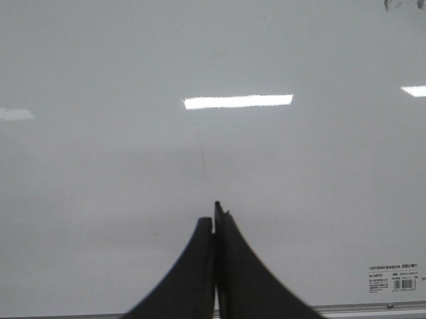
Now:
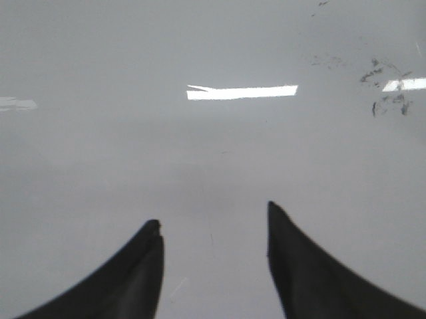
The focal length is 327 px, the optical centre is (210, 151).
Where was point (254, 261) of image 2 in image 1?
[252, 184]
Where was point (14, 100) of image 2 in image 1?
out of view
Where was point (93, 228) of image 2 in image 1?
[64, 147]
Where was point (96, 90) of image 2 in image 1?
out of view
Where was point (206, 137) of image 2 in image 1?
[194, 36]
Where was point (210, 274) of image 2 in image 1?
[201, 201]
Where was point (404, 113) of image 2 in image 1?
[419, 8]
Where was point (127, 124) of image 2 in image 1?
[103, 22]
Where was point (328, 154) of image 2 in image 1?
[335, 55]
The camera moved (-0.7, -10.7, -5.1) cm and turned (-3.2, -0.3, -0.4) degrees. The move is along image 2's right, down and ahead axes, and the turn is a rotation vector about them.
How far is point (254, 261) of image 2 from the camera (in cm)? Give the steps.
In image 1: (252, 184)
Lens distortion: small
Corrected for the turn = (252, 184) rotated by (3.2, 0.3, 0.4) degrees = (253, 166)
Parallax in y = 166 − 261 = -95 px
Pixels from centre = 166 − 151 = 15 px
Depth = (focal length × move down − pixels from centre × move ahead) / parallax = (327 × (-10.7) − 15 × (-5.1)) / (-95) = (-3498.9 − (-76.5)) / (-95) = -3422.4 / (-95) = 36.0 cm
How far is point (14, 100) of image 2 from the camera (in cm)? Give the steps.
In image 1: out of view, so can't triangulate
Depth ≈ 34.7 cm
